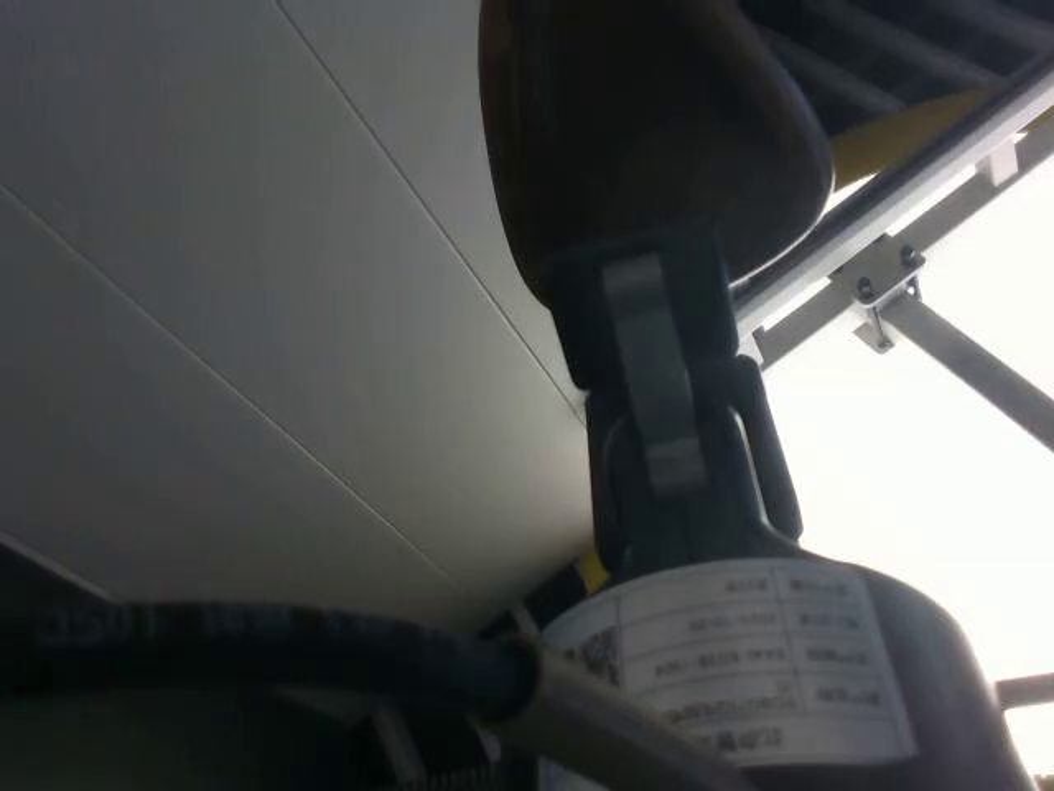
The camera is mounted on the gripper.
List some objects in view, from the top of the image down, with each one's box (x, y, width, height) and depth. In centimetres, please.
- grey metal frame: [736, 54, 318, 281], 194.1 cm
- grey metal frame: [753, 119, 301, 247], 232.9 cm
- grey metal frame: [881, 297, 173, 155], 192.9 cm

